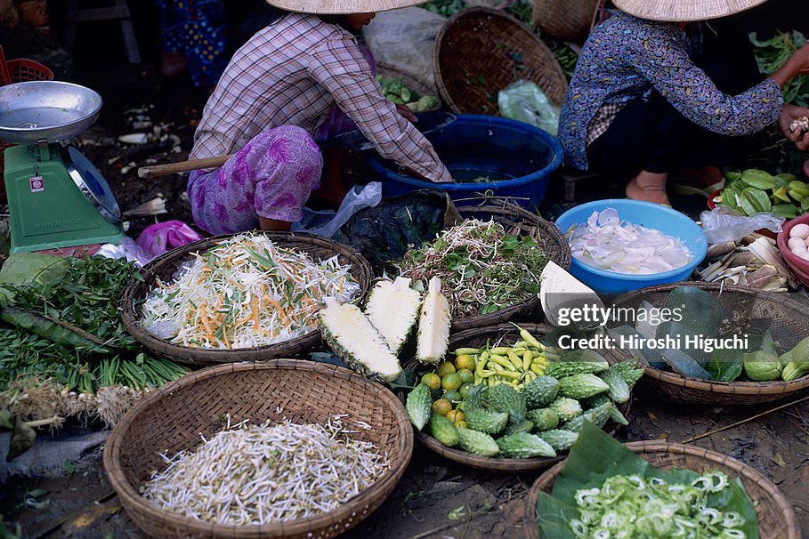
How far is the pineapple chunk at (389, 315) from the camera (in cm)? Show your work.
Opposite edges: (397, 277), (397, 353)
Physical size ≈ 26.3 cm
Size in pixels = 353 - 277 = 76 px
Focal length ≈ 910 px
Distance from the camera = focal length · physical size / size in pixels = 910 · 26.3 / 76 = 314.9 cm
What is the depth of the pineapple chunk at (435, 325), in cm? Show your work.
Opposite edges: (438, 277), (430, 364)
Physical size ≈ 29.1 cm
Size in pixels = √((438 - 430)² + (364 - 277)²) = 87 px
Distance from the camera = focal length · physical size / size in pixels = 910 · 29.1 / 87 = 304.4 cm
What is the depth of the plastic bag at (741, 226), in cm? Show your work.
Opposite edges: (703, 231), (782, 218)
Physical size ≈ 34.9 cm
Size in pixels = √((782 - 703)² + (231 - 218)²) = 80 px
Distance from the camera = focal length · physical size / size in pixels = 910 · 34.9 / 80 = 397.0 cm
